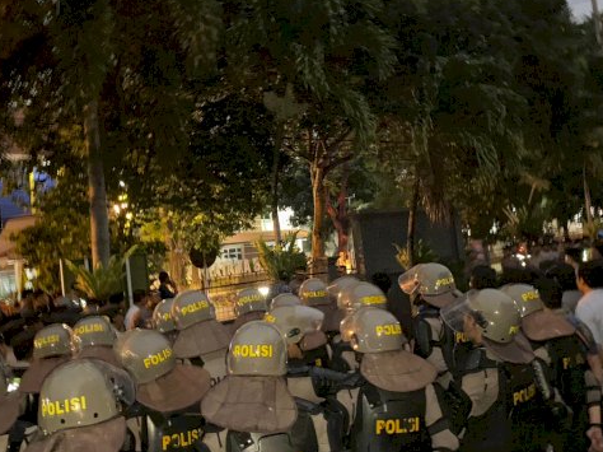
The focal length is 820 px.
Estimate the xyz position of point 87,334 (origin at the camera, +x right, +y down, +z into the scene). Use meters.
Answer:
(-1.66, 0.84, 6.38)

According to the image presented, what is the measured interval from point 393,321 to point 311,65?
1038 centimetres

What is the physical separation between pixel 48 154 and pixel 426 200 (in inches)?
317

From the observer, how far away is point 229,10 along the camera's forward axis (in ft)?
48.4

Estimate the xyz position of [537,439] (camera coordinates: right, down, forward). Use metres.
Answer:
(1.48, 1.33, 5.20)

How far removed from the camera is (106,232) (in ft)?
48.9

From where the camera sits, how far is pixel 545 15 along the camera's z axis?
2030 cm

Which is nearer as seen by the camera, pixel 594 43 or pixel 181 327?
pixel 181 327

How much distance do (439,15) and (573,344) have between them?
11.9 metres

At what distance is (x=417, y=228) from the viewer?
1901 centimetres

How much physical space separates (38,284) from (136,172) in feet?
16.4

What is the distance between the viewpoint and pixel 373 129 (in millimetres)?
15425

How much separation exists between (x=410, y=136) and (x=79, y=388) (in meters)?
14.8

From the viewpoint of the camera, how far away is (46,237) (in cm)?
1936

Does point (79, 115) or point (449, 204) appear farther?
point (449, 204)

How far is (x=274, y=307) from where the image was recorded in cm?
621

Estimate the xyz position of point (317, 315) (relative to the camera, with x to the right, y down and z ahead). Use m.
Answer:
(0.12, 0.65, 6.01)

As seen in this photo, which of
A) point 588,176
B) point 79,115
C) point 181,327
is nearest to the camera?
point 181,327

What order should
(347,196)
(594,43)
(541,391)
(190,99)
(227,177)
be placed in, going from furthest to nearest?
(347,196) > (594,43) > (227,177) > (190,99) > (541,391)

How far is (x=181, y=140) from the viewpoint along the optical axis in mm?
15620

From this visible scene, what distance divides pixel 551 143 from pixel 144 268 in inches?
463

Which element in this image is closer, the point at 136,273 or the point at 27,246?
the point at 136,273

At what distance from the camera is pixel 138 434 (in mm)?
4779
